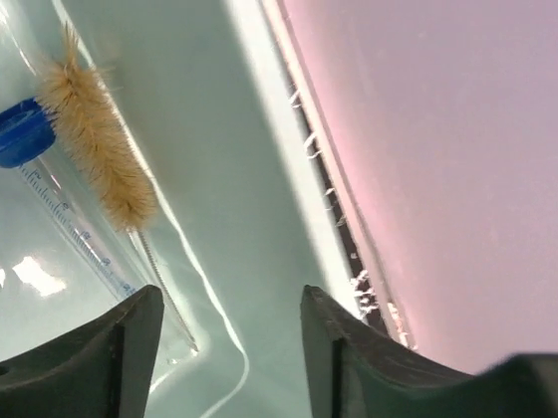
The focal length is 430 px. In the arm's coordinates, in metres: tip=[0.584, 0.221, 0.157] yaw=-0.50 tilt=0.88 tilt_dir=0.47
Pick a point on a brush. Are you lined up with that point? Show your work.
Brush: at (123, 199)
Spot straight below the gripper: (115, 242)
Error right in the picture ≈ -0.007 m
Error up in the picture ≈ 0.027 m
Picture right, in the arm's axes = (cos(yaw), sin(yaw)) = (cos(-0.50), sin(-0.50)) = (0.878, -0.479)
Picture up, in the arm's axes = (-sin(yaw), cos(yaw)) = (0.479, 0.878)
Move = error right * picture right + error up * picture up = -0.007 * (0.878, -0.479) + 0.027 * (0.479, 0.878) = (0.007, 0.027) m
Target = tip + move = (0.584, 0.221) + (0.007, 0.027) = (0.591, 0.248) m
Length of the move = sqrt(0.007^2 + 0.027^2) = 0.028 m
Lined up (within 0.02 m)? 0.028 >= 0.02, so no
